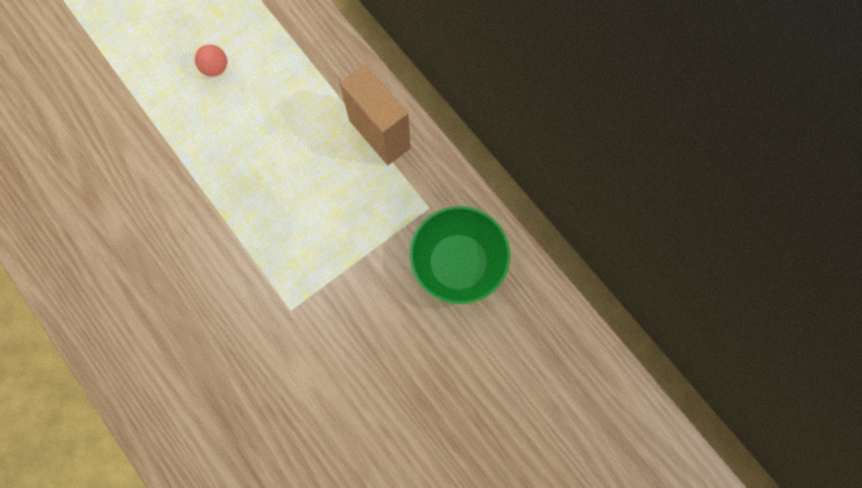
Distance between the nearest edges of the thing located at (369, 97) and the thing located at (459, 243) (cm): 9.9
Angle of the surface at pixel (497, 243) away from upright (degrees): 27
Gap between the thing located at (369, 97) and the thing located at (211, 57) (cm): 18.1
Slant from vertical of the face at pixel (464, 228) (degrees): 37
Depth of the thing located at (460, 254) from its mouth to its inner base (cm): 4.1
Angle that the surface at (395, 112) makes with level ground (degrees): 0
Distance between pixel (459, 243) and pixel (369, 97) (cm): 21.8
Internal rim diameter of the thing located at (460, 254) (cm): 11.7
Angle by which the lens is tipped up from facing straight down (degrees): 15
